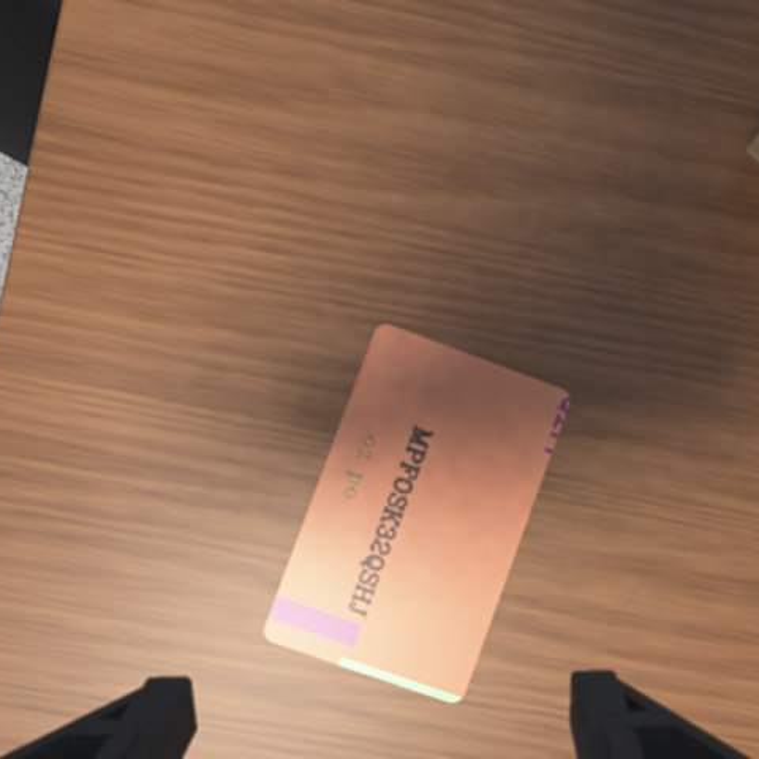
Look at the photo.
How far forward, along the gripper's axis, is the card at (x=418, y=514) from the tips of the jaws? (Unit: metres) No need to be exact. 0.07 metres
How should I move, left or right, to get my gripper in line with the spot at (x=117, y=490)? Left
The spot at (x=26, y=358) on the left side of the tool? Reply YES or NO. YES
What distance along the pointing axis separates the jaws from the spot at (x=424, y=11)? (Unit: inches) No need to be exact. 4 inches
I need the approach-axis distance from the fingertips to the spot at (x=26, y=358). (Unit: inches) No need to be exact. 3 inches
